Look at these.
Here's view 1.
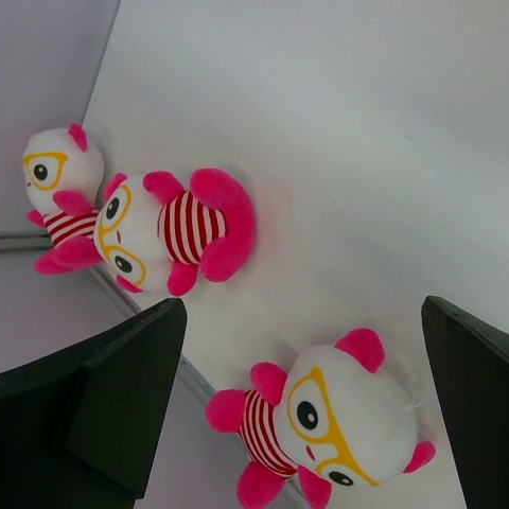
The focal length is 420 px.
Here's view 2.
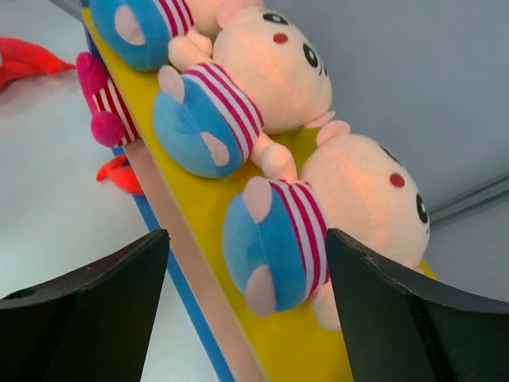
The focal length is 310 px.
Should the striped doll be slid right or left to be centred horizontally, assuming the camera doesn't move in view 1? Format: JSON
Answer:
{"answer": "right"}
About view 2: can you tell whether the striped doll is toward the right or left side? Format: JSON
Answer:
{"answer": "right"}
